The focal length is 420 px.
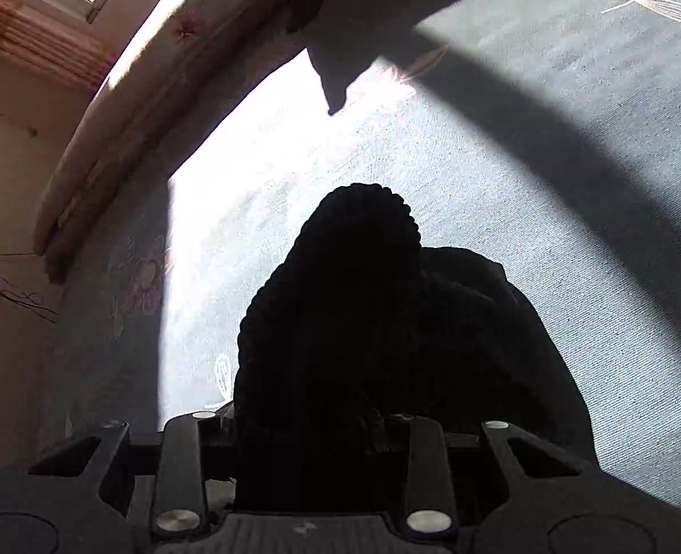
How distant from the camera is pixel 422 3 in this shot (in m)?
0.491

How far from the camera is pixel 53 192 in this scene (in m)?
1.120

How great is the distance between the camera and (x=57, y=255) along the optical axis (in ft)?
4.119

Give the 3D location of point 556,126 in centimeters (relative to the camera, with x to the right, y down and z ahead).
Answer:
(18.4, -12.8, 31.1)

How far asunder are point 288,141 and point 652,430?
0.533 metres

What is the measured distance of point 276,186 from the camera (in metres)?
0.544

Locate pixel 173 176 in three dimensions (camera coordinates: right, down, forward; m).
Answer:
(-0.343, -0.211, 0.816)

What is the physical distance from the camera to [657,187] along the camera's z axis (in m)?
0.239

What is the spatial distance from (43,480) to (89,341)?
0.967 metres

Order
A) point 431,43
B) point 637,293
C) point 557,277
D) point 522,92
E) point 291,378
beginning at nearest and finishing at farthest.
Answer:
point 291,378 < point 637,293 < point 557,277 < point 522,92 < point 431,43

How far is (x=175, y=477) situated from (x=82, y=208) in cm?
132.8

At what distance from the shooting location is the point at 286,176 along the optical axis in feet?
1.759

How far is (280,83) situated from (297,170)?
0.756 feet

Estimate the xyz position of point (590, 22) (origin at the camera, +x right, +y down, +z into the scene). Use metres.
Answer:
(0.250, -0.254, 0.312)

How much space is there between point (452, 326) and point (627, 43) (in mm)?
347

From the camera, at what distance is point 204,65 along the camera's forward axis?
0.871 meters

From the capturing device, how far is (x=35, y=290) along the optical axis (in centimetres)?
165.0

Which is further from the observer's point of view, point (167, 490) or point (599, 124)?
point (599, 124)

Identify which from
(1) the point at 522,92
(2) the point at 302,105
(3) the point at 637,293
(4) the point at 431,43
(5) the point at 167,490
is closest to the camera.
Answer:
(5) the point at 167,490

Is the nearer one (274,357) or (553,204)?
(274,357)

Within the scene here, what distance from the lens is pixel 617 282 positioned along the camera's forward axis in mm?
243

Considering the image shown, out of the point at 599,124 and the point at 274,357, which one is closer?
the point at 274,357

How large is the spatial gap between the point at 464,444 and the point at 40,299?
2.136 meters
